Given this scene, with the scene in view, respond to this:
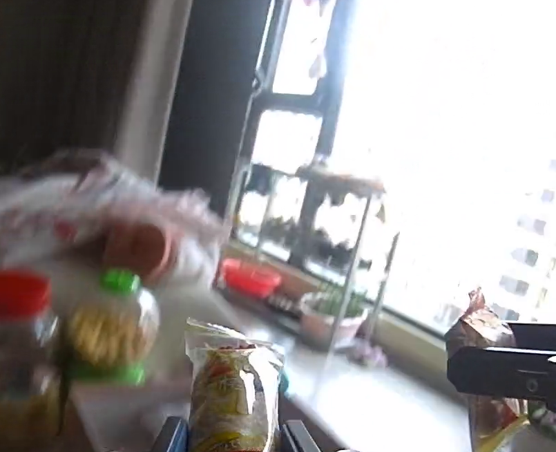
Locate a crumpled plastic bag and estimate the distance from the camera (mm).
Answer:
(69, 223), 535 mm

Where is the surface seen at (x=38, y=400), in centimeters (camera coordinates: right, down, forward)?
(-19.8, 14.0, 37.6)

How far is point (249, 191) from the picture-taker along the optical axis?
9.754 ft

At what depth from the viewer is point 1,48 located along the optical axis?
3.488 ft

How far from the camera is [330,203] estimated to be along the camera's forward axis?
281.8 cm

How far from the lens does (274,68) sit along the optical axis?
3.368 metres

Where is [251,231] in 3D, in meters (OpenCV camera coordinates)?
(-0.146, 0.032, 2.895)

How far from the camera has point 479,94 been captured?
2551mm

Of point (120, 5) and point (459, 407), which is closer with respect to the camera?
point (120, 5)

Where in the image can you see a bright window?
(539,126)

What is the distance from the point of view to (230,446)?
12.0 cm

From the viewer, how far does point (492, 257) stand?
97.23 inches

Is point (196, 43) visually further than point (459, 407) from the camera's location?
No

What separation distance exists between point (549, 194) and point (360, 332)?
1.193 m

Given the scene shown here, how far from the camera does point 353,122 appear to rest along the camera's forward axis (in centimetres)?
300.7

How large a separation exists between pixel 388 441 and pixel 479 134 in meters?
1.658

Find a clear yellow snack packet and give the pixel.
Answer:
(235, 438)

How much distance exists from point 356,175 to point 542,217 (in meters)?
0.957

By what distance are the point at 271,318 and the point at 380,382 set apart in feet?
2.417

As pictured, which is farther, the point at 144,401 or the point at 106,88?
the point at 106,88

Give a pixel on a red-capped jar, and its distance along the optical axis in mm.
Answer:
(11,361), 377 mm

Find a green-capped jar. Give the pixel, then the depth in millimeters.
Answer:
(110, 334), 433 millimeters
